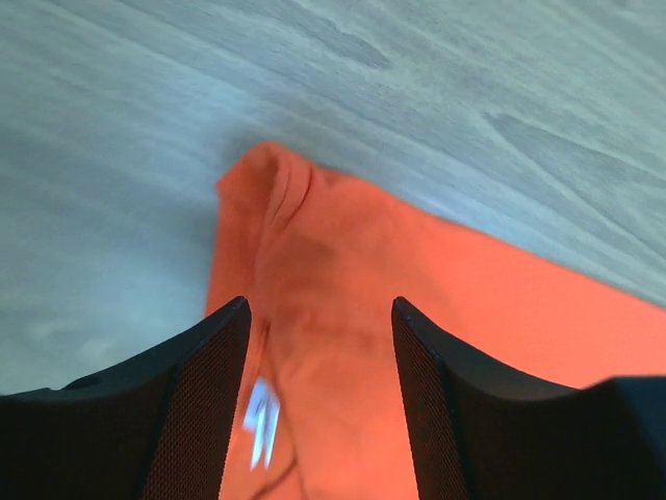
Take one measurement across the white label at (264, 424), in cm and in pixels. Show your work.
True span: about 1.6 cm
Edge pixels: (244, 421), (276, 426)
Span in pixels = sqrt((276 - 244)^2 + (426 - 421)^2) = 32 px
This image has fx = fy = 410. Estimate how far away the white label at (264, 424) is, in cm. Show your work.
Depth = focal length * true span / span in pixels = 410 * 1.6 / 32 = 20.5 cm
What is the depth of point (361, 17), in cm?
16.5
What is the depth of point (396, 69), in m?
0.17
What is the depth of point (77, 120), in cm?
15.7
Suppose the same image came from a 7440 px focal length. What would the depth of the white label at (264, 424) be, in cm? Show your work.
Depth = focal length * true span / span in pixels = 7440 * 1.6 / 32 = 372.0 cm
